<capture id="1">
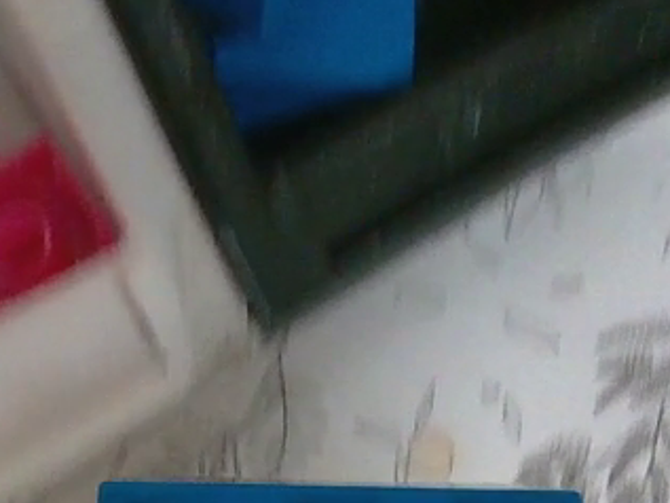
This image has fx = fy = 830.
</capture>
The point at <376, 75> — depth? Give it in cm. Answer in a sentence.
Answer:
The camera sees the point at <376, 75> at a depth of 16.0 cm.
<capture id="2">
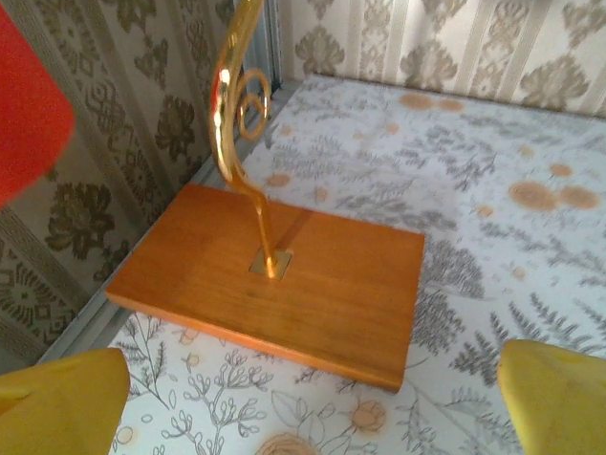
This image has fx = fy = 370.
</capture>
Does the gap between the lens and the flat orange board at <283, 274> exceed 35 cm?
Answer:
no
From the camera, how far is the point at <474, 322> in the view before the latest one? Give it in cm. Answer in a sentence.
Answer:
The camera is separated from the point at <474, 322> in the view before the latest one by 17.6 cm.
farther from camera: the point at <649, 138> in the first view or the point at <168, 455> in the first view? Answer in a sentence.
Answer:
For the point at <649, 138> in the first view versus the point at <168, 455> in the first view, the deeper object is the point at <649, 138> in the first view.
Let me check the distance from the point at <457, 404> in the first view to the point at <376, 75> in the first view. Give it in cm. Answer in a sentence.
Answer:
The 3D distance between the point at <457, 404> in the first view and the point at <376, 75> in the first view comes to 6.8 cm.
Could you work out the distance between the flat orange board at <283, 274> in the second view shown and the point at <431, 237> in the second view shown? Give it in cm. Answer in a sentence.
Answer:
Between the flat orange board at <283, 274> in the second view shown and the point at <431, 237> in the second view shown, the distance is 13.1 cm.
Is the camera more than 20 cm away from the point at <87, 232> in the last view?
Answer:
yes
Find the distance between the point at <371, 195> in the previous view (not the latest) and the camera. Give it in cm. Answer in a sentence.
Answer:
From the look of it, the point at <371, 195> in the previous view (not the latest) is 14.5 cm from the camera.
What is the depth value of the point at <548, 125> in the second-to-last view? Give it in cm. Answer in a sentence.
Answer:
From the look of it, the point at <548, 125> in the second-to-last view is 16.0 cm from the camera.
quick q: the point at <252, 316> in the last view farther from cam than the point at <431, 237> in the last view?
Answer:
no
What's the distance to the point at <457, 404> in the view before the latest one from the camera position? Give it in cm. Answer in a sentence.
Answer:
The estimated depth of the point at <457, 404> in the view before the latest one from the camera is 16.9 cm.
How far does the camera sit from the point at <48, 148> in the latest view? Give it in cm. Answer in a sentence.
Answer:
From the lens, the point at <48, 148> in the latest view is about 12.5 cm away.
